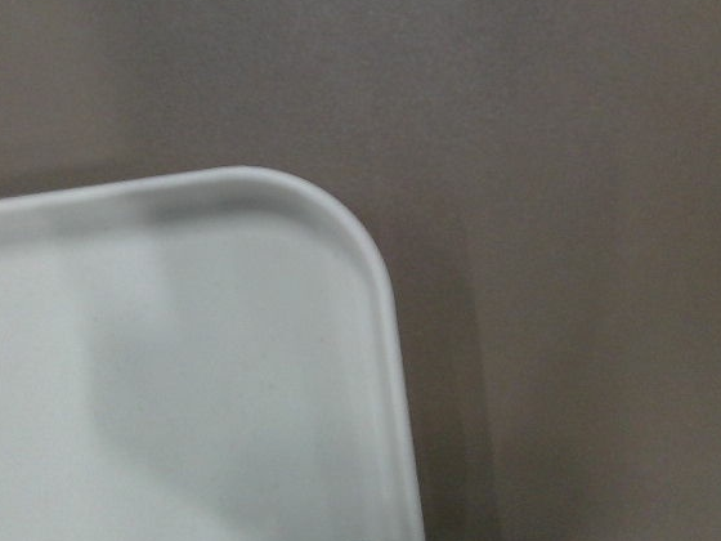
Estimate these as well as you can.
depth from camera for point (x=598, y=264)
[centimeters] -> About 14.4 centimeters from the camera.
depth from camera for point (x=250, y=293)
[centimeters] -> About 14.8 centimeters from the camera.
depth from camera for point (x=482, y=332)
[centimeters] -> About 14.8 centimeters from the camera.
depth from camera for point (x=371, y=376)
[centimeters] -> About 14.9 centimeters from the camera.
depth from camera for point (x=53, y=16)
[centimeters] -> About 14.3 centimeters from the camera.
depth from camera for point (x=249, y=504)
[centimeters] -> About 15.4 centimeters from the camera.
How far into the scene is point (x=156, y=236), counting from the camera? [centimeters] -> 14.7 centimeters or so.
